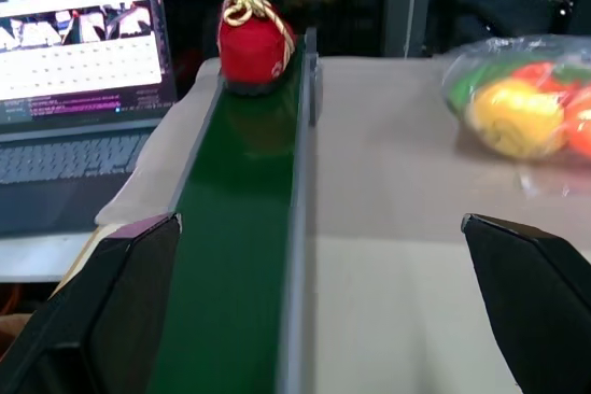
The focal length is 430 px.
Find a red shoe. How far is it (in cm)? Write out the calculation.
Pixel: (256, 42)
Endpoints: (224, 1), (276, 85)
Span in the image = √((276 - 224)² + (85 - 1)²) = 99 px
Physical span ≈ 8.2 cm
Distance = focal length × physical span / span in the image = 430 × 8.2 / 99 = 35.6 cm
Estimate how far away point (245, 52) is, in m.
0.34
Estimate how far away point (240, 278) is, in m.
0.20
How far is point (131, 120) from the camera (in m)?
0.60
